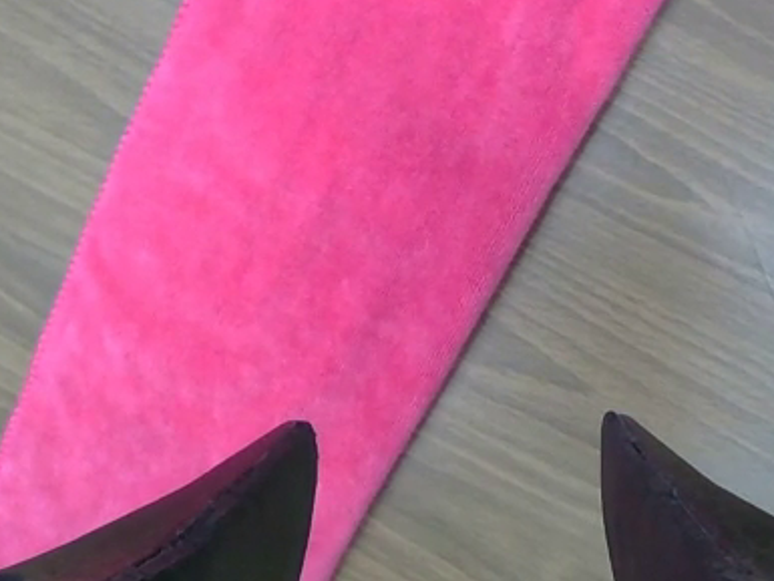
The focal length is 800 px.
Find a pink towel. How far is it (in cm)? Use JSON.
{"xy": [411, 21], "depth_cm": 26.1}
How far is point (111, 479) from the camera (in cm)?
32.2
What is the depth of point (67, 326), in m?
0.32
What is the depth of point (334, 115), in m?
0.27
